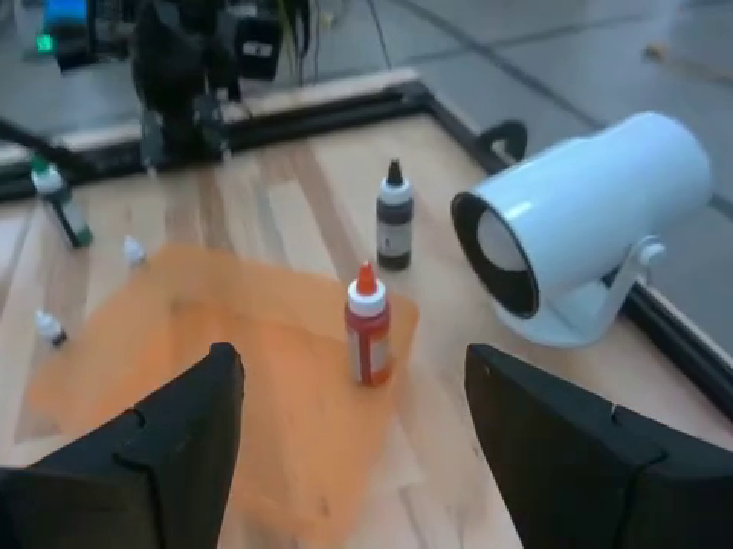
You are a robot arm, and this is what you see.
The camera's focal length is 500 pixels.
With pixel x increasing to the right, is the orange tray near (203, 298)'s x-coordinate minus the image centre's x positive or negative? negative
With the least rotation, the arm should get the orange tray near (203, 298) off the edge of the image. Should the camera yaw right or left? right
